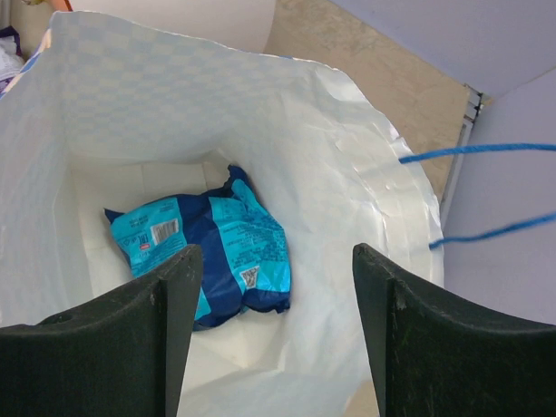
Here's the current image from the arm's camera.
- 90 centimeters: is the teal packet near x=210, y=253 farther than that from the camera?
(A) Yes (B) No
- (B) No
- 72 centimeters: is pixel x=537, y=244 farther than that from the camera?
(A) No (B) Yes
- (A) No
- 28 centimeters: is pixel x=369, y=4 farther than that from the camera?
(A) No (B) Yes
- (B) Yes
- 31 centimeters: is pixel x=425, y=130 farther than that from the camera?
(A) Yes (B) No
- (A) Yes
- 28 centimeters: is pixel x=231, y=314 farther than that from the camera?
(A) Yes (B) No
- (A) Yes
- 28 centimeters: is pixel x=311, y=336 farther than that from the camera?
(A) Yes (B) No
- (A) Yes
